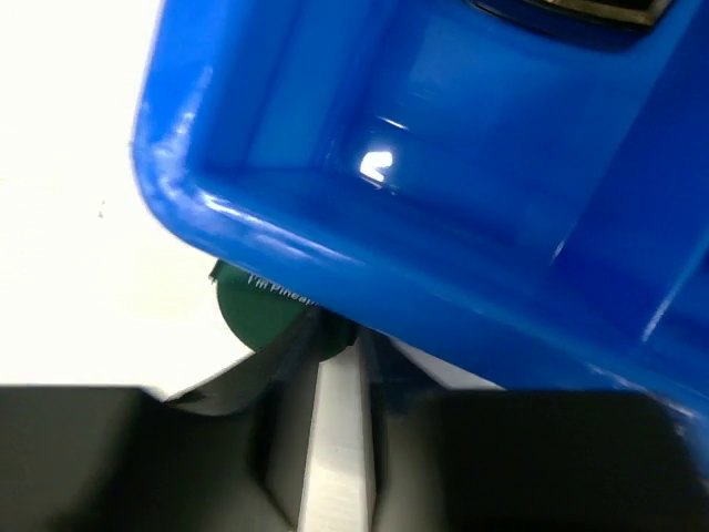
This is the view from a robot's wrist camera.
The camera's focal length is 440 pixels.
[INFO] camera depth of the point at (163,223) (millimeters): 65
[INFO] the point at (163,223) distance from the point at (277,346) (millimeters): 50
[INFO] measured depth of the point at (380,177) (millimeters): 138
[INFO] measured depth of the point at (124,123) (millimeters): 150
